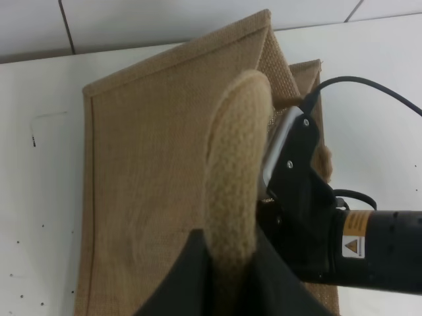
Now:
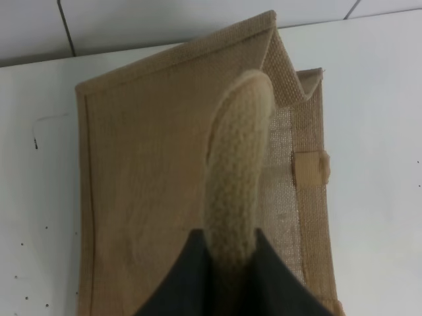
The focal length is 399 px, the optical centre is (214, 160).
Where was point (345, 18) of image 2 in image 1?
[345, 21]
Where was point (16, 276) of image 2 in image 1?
[11, 274]
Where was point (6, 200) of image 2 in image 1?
[4, 198]
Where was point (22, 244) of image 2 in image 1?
[18, 242]
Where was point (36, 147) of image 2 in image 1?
[34, 145]
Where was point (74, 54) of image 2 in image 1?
[73, 52]
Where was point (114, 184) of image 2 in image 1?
[113, 184]
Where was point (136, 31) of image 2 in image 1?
[136, 30]
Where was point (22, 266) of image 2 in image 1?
[18, 265]
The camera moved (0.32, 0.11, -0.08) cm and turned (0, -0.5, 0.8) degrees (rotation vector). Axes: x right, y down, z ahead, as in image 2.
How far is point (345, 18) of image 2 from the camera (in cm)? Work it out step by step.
In image 1: (345, 21)
Lens distortion: small
Corrected for the turn = (345, 21) rotated by (0, 0.5, -0.8) degrees = (347, 19)
Shift in x = 347 − 345 = 2 px, too small to triangulate
Depth by eye ≈ 56.1 cm
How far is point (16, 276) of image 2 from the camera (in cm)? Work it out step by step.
In image 1: (11, 274)
Lens distortion: small
Corrected for the turn = (11, 274) rotated by (0, 0.5, -0.8) degrees = (17, 276)
Shift in x = 17 − 16 = 1 px, too small to triangulate
Depth by eye ≈ 44.7 cm
